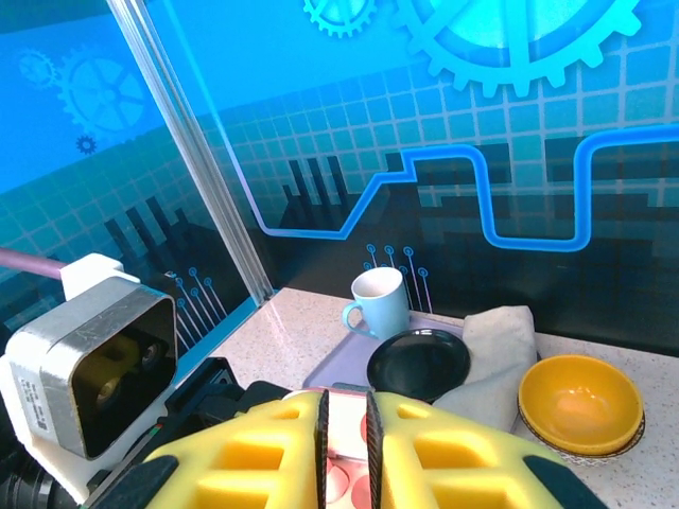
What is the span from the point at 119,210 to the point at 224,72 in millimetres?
305

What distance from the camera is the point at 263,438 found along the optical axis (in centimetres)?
7.0

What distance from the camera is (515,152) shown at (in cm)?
50.1

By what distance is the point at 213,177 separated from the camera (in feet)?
2.790

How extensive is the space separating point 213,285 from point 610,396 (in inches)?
28.91

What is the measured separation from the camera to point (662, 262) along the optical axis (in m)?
0.474

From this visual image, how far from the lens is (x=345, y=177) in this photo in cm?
67.5

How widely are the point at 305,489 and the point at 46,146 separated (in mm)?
769

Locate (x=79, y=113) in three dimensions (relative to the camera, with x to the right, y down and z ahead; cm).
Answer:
(-43.0, -23.8, 67.5)

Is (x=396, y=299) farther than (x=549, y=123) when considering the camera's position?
Yes

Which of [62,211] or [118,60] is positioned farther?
[118,60]

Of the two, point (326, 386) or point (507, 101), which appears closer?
point (507, 101)

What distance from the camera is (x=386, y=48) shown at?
0.520 m

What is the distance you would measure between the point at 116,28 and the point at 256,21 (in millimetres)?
283

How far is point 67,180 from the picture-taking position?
2.197ft

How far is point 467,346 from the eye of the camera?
0.604 meters

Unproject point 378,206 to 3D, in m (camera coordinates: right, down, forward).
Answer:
(0.060, -0.084, 0.668)
